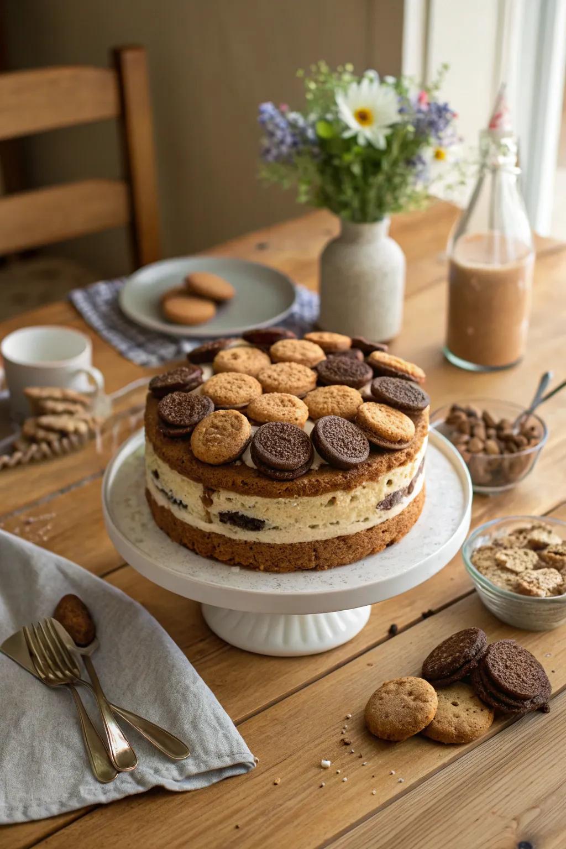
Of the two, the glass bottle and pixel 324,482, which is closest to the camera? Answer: Pixel 324,482
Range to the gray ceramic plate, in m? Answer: 1.47 m
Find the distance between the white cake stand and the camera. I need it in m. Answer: 1.00 m
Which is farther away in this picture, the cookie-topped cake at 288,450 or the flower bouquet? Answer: The flower bouquet
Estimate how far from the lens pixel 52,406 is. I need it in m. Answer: 1.29 m
